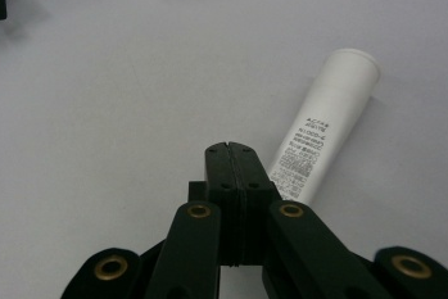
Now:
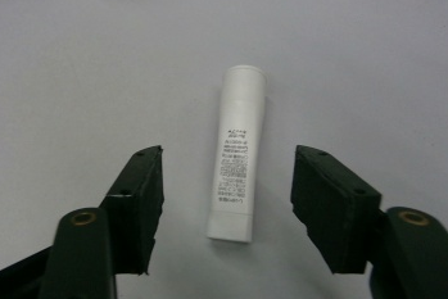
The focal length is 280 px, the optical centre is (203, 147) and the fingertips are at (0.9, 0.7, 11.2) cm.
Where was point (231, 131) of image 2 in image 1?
[311, 120]
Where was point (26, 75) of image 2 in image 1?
[86, 78]
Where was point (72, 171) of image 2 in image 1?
[132, 176]
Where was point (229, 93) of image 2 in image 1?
[323, 79]
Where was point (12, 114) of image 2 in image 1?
[71, 118]
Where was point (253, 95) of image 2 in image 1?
[353, 85]
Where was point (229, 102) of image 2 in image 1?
[319, 89]
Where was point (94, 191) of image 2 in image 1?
[156, 199]
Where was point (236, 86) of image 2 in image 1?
[334, 72]
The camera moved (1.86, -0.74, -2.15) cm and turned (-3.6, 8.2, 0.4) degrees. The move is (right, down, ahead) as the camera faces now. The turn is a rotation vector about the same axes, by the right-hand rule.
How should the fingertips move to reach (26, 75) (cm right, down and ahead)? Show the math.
In image 1: (86, 78)
Lens distortion: small
Corrected for the turn = (86, 78) rotated by (3.6, -8.2, -0.4) degrees = (32, 54)
Shift in y = 54 − 75 = -21 px
Pixels from centre = 54 − 147 = -93 px
Depth = (focal length × move down − pixels from centre × move ahead) / shift = (280 × (-0.74) − (-93) × (-2.15)) / (-21) = (-207.2 − 199.95) / (-21) = -407.15 / (-21) = 19.4 cm
Right of the camera ≈ -12.4 cm
Down from the camera ≈ -5.1 cm
Offset = (right, down, depth) − fingertips = (-12.4, -5.1, 19.4) − (0.9, 0.7, 11.2) = (-13.3, -5.8, 8.2) cm
If I closed now, would that point be between the fingertips? no
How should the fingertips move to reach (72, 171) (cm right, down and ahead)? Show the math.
In image 1: (132, 176)
Lens distortion: small
Corrected for the turn = (132, 176) rotated by (3.6, -8.2, -0.4) degrees = (88, 160)
Shift in x = 88 − 72 = 16 px
Pixels from centre = 88 − 203 = -115 px
Depth = (focal length × move right − pixels from centre × move ahead) / shift = (280 × 1.86 − (-115) × (-2.15)) / 16 = (520.8 − 247.25) / 16 = 273.55 / 16 = 17.1 cm
Right of the camera = (x − centre x) × depth / focal length = (72 − 203) × 17.1 / 280 = -8.0 cm
Down from the camera = (y − centre y) × depth / focal length = (171 − 147) × 17.1 / 280 = 1.5 cm
Offset = (right, down, depth) − fingertips = (-8.0, 1.5, 17.1) − (0.9, 0.7, 11.2) = (-8.9, 0.8, 5.9) cm
If I closed now, would that point be between the fingertips? no
